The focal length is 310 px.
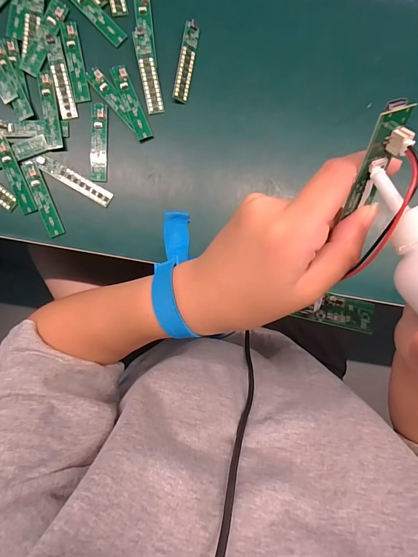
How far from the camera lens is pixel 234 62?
356 mm

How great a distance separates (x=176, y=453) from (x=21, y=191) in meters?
0.32

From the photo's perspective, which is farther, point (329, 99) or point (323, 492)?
point (329, 99)

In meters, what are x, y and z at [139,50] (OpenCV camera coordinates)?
(-0.076, -0.247, 0.338)

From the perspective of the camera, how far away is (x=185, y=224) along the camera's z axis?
24.0 centimetres

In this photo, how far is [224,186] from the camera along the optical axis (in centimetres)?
36.0

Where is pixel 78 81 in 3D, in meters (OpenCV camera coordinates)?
(-0.144, -0.218, 0.344)

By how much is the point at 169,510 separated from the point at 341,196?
195mm

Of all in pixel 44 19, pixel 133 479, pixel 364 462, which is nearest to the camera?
pixel 133 479

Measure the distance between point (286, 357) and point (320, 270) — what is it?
243 millimetres

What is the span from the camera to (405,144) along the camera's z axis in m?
0.12

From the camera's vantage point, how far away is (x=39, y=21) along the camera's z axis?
1.105 feet

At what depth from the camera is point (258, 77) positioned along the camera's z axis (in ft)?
1.18

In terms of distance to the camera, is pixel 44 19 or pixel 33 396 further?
pixel 44 19

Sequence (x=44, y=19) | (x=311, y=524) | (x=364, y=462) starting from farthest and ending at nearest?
(x=44, y=19), (x=364, y=462), (x=311, y=524)

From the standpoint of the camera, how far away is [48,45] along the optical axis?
0.34 metres

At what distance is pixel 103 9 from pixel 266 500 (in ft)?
1.60

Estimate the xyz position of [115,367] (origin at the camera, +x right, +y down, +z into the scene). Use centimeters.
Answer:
(-8.5, 8.1, 28.5)

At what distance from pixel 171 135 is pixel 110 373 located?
0.864 ft

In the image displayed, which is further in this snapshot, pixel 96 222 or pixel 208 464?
pixel 96 222

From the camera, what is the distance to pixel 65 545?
0.14 metres

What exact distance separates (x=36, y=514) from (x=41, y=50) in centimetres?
42.0

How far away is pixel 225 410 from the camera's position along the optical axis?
25.3cm
